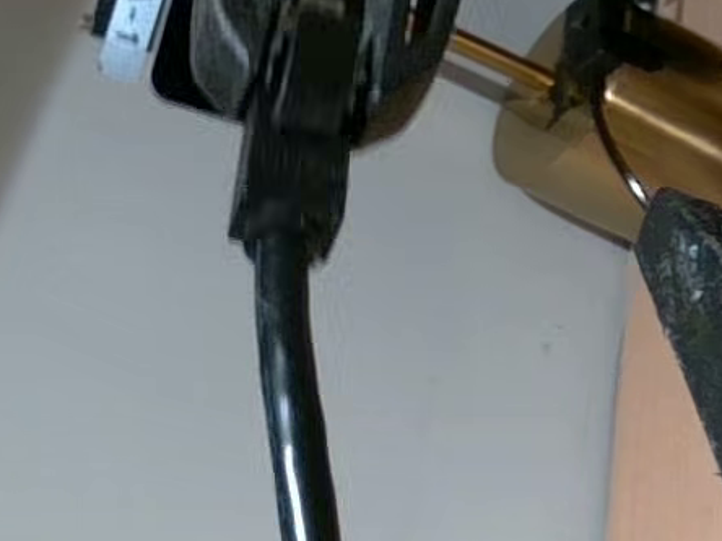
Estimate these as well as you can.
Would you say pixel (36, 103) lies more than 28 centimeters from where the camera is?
Yes.
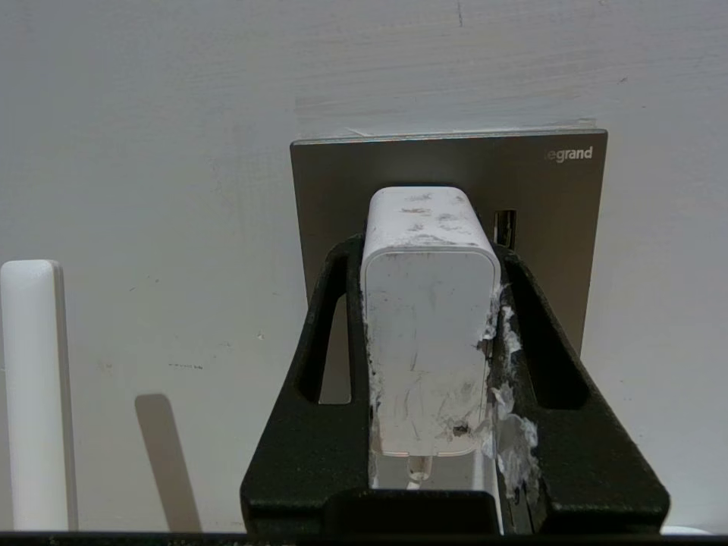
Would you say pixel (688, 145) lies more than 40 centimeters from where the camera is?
No.
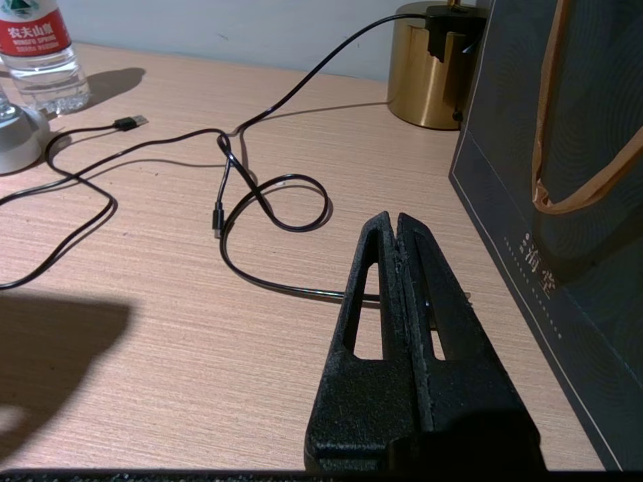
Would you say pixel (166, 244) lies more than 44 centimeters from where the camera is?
No.
